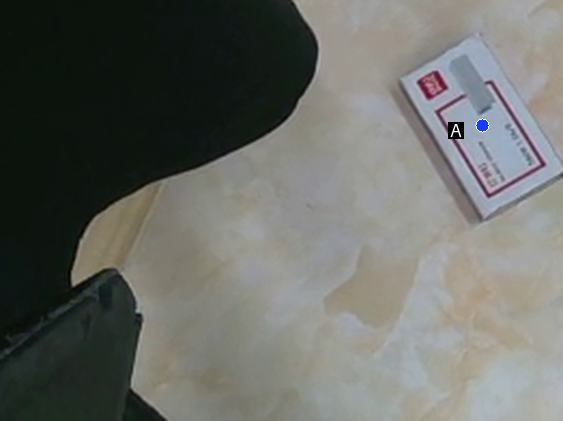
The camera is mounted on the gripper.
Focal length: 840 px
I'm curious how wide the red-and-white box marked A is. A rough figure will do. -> about 4 centimetres
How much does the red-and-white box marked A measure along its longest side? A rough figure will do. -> about 7 centimetres
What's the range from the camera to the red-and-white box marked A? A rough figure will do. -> about 34 centimetres
